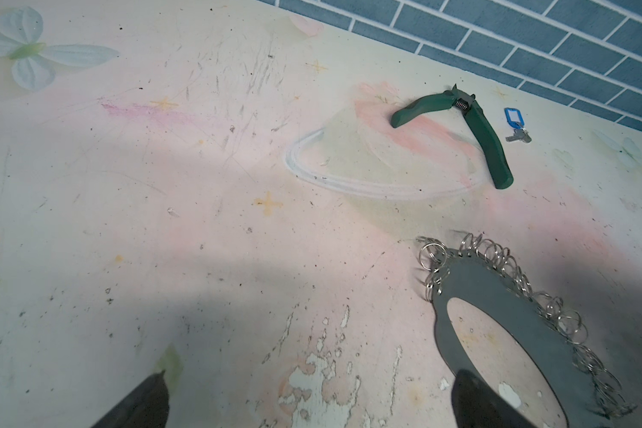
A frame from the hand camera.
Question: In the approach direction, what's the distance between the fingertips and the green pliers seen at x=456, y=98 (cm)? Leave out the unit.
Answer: 36.2

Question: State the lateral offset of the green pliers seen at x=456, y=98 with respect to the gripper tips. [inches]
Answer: right: 8.4

